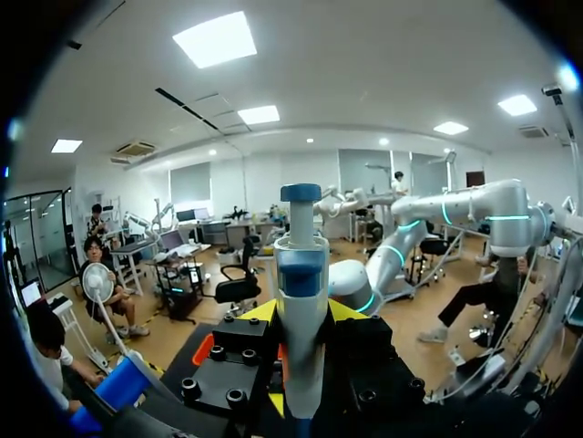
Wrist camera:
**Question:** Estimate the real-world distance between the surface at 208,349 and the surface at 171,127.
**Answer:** 3.26 m

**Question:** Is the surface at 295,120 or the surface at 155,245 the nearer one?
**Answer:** the surface at 155,245

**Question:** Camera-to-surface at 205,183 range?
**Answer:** 5.16 m

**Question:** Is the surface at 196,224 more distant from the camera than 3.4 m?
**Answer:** yes

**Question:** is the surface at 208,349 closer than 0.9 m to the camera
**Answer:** yes

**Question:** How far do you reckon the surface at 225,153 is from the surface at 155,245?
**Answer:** 2.99 m

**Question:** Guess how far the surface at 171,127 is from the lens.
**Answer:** 2.30 m

